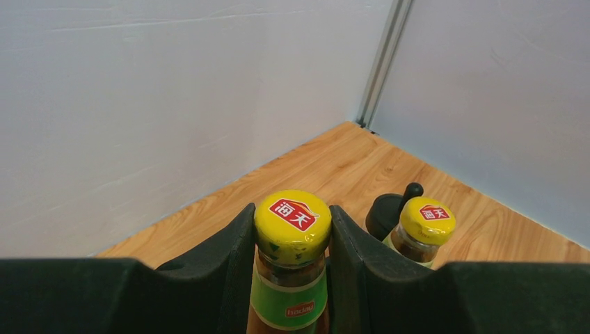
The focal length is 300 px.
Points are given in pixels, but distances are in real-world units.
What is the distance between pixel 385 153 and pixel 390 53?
0.209 m

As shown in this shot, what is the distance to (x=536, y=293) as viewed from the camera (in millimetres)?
32

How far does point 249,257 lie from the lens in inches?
3.68

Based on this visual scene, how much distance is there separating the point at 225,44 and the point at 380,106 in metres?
0.453

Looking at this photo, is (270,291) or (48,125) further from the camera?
(48,125)

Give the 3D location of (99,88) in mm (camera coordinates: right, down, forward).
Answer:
(-170, -69, 252)

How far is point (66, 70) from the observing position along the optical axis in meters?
0.228

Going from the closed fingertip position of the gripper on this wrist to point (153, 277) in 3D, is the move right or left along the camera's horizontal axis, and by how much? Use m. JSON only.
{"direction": "left", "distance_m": 0.019}

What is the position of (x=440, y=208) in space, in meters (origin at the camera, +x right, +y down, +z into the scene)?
(0.091, 0.025, 0.194)

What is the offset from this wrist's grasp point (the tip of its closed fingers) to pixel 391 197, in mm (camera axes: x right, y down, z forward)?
(97, 10, 169)

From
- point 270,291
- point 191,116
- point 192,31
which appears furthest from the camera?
point 191,116

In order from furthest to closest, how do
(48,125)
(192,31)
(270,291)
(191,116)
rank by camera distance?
(191,116), (192,31), (48,125), (270,291)

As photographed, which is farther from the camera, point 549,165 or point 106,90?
point 549,165

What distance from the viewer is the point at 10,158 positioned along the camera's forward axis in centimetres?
22.9

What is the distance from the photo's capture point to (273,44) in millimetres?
383

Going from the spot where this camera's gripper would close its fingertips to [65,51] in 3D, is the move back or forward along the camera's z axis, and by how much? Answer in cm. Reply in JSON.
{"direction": "forward", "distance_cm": 7.2}

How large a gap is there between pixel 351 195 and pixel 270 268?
373 millimetres

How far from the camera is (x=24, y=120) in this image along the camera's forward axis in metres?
0.223

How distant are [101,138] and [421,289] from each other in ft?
1.018

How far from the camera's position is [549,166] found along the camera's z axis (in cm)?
52.9

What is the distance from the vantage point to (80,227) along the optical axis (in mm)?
303

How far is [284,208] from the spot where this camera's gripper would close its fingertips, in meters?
0.026

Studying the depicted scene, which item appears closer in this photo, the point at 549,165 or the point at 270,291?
the point at 270,291

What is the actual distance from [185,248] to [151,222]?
59 mm

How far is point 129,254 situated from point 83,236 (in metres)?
0.050

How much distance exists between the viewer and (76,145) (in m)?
0.261

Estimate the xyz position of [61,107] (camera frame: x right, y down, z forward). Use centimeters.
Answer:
(-19.1, -5.0, 23.7)
